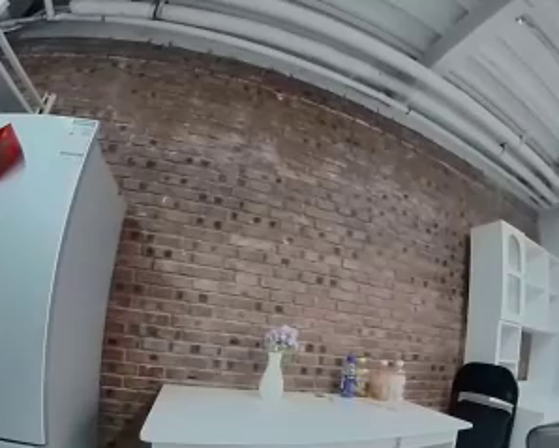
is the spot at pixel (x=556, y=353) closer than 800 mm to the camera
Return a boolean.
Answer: false
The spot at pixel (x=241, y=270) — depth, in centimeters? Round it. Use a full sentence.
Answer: The range from the camera to the spot at pixel (x=241, y=270) is 132 cm.
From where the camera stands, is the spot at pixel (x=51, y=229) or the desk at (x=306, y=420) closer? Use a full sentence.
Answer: Between the spot at pixel (x=51, y=229) and the desk at (x=306, y=420), the one closer to the camera is the spot at pixel (x=51, y=229).
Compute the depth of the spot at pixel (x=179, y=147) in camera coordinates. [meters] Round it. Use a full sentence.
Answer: From the lens, the spot at pixel (x=179, y=147) is about 1.44 m away.
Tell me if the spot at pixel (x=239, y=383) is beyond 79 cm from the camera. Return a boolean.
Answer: true
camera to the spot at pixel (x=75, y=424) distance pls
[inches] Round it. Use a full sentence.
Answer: Looking through the camera, the spot at pixel (x=75, y=424) is about 26 in away.
